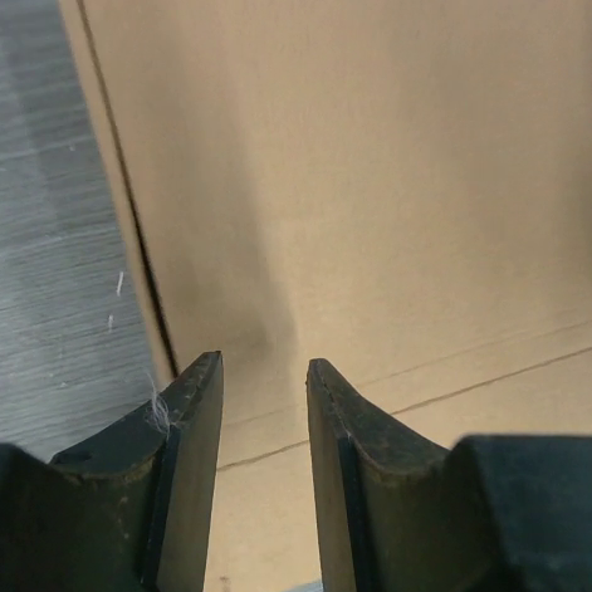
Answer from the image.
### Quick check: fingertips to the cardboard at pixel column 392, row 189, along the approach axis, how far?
6.9 cm.

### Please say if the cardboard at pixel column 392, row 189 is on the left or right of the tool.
Right.

